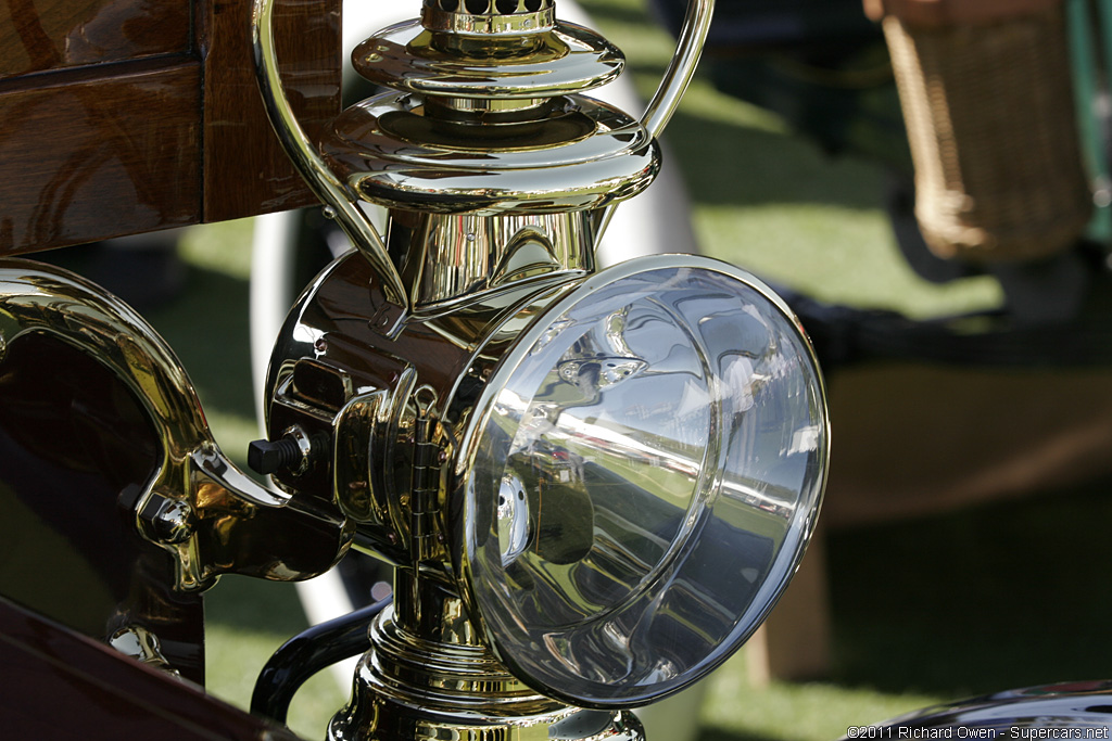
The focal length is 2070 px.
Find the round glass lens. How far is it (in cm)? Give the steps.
Location: (644, 481)
Endpoints: (560, 694), (724, 268)
Apparent size = √((724 - 560)² + (694 - 268)²) = 456 px
Physical size ≈ 13.8 cm
Distance = focal length · physical size / apparent size = 2070 · 13.8 / 456 = 62.6 cm
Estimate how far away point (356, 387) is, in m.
0.630
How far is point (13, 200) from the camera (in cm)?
63.3
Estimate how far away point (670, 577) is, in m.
0.641
